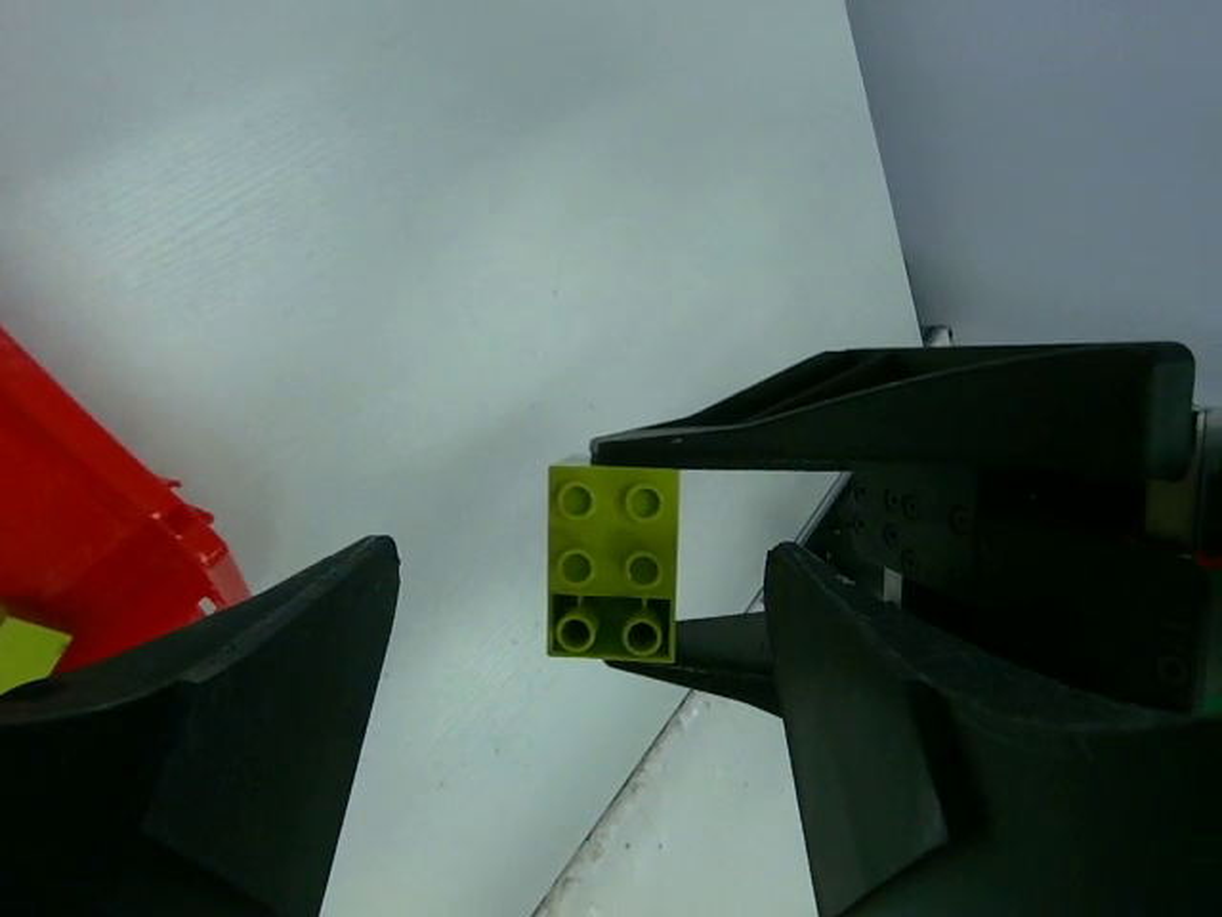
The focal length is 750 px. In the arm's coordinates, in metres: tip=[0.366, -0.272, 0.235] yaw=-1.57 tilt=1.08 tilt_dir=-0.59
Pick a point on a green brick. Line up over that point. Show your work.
Green brick: at (613, 516)
Going straight down, the gripper lands at: (214, 492)
Error right in the picture ~ 0.024 m
Error up in the picture ~ 0.005 m (measured parallel to the ground, though from here the point appears below the landing spot)
Picture right, in the arm's axes = (cos(yaw), sin(yaw)) = (cos(-1.57), sin(-1.57)) = (0.001, -1.000)
Picture up, in the arm's axes = (-sin(yaw), cos(yaw)) = (1.000, 0.001)
Move = error right * picture right + error up * picture up = 0.024 * (0.001, -1.000) + 0.005 * (1.000, 0.001) = (0.005, -0.024) m
Target = tip + move = (0.366, -0.272) + (0.005, -0.024) = (0.371, -0.296) m
Length of the move = sqrt(0.005**2 + (-0.024)**2) = 0.025 m
Lined up to begin with (within 0.02 m)? 0.025 >= 0.02, so no
